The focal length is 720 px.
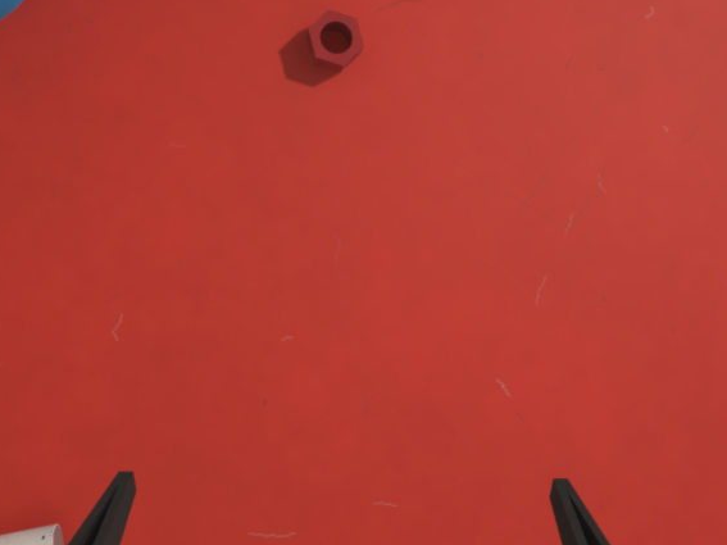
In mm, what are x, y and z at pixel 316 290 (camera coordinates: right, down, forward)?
(-19, 7, 279)

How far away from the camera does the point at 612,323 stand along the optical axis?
0.301 m

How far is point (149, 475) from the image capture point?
0.879 feet

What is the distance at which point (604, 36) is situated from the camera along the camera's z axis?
30.0 centimetres

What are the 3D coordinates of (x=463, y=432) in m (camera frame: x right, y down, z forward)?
(0.040, 0.064, 0.289)

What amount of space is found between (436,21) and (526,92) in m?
0.047

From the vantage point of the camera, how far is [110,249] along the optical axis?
26.5 centimetres

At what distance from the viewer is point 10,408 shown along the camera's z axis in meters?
0.259

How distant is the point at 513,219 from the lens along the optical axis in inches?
11.55

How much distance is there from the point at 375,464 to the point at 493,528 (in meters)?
0.056

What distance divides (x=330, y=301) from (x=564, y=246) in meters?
0.100

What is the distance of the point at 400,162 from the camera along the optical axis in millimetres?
285

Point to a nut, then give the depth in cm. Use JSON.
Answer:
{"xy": [340, 26], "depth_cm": 27.4}

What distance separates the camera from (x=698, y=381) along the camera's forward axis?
12.12 inches
